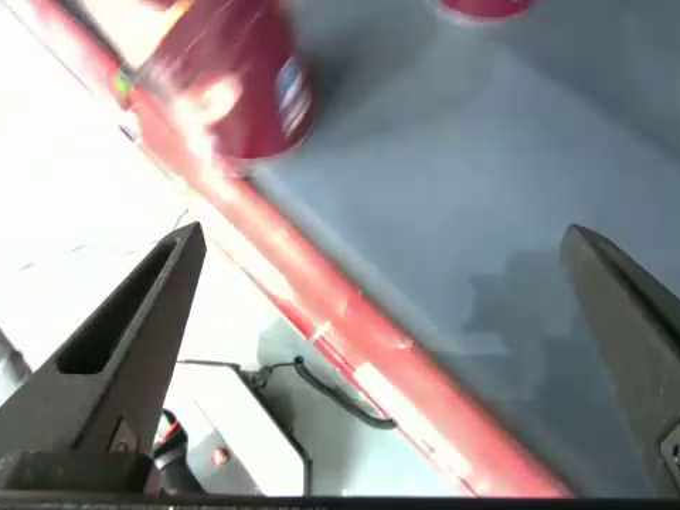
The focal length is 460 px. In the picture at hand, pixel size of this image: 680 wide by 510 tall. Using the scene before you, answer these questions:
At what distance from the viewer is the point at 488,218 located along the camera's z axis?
207 millimetres

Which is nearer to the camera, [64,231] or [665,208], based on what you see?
[665,208]

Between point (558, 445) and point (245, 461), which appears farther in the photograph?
point (245, 461)

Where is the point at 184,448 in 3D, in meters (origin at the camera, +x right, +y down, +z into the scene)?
(-0.288, 0.360, 0.868)

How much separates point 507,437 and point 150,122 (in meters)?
0.236

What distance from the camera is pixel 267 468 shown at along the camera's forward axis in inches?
33.73

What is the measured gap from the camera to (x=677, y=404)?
78 mm

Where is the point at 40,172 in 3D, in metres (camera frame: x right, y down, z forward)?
(-0.895, -0.248, 1.400)

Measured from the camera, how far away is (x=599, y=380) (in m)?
0.180

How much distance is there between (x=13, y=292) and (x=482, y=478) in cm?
145.7

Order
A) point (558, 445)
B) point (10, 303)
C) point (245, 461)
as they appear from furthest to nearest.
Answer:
1. point (10, 303)
2. point (245, 461)
3. point (558, 445)

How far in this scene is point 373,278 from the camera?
0.663 feet

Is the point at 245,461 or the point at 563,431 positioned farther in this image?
the point at 245,461

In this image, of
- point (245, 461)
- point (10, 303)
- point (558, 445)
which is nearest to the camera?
point (558, 445)

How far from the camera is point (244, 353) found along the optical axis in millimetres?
1111

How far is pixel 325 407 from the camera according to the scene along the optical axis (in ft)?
3.476

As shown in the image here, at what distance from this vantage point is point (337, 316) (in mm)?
209

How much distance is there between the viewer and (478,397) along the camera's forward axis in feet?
0.601

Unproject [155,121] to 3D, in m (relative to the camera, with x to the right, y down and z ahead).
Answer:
(-0.102, -0.074, 0.258)

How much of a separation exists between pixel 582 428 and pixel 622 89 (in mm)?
159

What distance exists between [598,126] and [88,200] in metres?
1.428

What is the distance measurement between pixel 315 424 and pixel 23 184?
1113 millimetres

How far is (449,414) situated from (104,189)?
140.9cm
